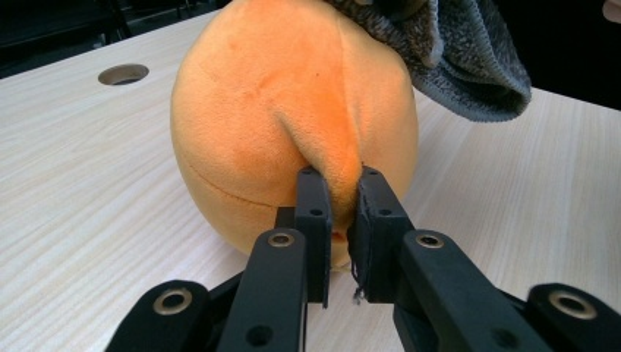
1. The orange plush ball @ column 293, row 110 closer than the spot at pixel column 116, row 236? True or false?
True
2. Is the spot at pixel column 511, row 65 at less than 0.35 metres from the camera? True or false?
True
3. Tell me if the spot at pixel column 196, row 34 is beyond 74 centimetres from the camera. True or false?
False
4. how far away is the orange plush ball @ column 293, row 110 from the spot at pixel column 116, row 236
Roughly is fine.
Around 16 centimetres.
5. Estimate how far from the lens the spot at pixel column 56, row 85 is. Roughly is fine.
31 centimetres from the camera.
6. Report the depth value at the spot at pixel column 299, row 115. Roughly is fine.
Estimated at 10 centimetres.
